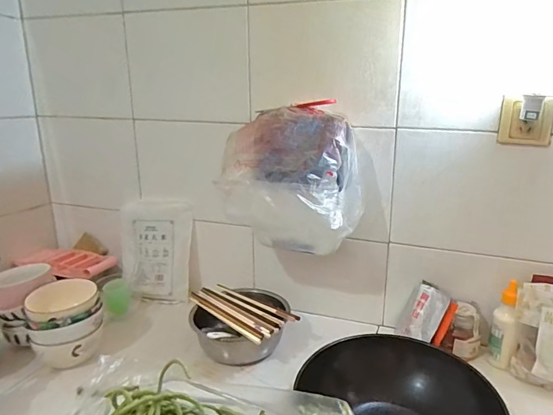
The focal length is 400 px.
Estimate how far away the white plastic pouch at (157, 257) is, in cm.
105.3
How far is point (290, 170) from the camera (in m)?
0.704
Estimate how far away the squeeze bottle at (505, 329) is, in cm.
78.3
